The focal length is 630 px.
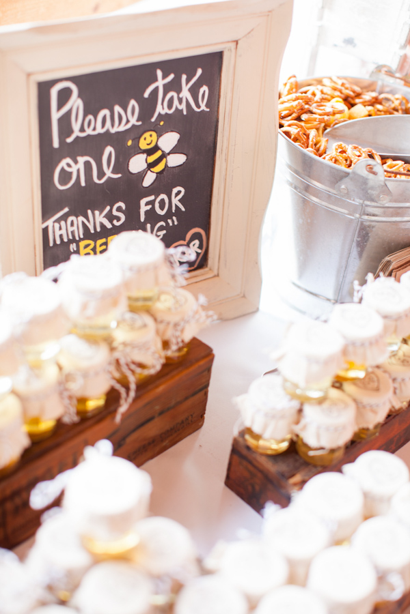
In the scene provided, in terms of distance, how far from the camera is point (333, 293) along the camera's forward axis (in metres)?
1.11

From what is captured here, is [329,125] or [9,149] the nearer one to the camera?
[9,149]

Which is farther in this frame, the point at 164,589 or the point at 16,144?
the point at 16,144

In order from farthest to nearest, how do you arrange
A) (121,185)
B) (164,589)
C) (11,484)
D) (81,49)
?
(121,185), (81,49), (11,484), (164,589)

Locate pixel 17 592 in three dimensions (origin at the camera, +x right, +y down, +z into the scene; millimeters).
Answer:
(-154, 234, 515)

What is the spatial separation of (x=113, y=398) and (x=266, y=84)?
542 millimetres

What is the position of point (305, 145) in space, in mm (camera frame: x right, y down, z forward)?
(178, -286, 1112)

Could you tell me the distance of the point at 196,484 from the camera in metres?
0.81

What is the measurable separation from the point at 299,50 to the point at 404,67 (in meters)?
0.32

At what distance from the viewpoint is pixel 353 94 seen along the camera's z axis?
51.5 inches

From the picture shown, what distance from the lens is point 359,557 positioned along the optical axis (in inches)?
22.7

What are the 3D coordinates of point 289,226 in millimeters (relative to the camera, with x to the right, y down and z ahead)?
(154, -147, 1147)

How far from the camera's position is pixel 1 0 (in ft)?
3.67

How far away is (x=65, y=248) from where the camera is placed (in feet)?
2.93

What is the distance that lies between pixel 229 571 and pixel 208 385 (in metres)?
0.33

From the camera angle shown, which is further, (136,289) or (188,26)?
(188,26)

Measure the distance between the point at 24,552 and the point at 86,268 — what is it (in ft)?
1.07

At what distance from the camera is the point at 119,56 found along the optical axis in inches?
31.3

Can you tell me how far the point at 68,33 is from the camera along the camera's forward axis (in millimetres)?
723

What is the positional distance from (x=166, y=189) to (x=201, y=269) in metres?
0.17

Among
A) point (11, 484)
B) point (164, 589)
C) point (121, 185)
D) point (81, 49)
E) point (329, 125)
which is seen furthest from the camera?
point (329, 125)

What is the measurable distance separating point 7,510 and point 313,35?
135 cm

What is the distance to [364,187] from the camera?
3.13 ft
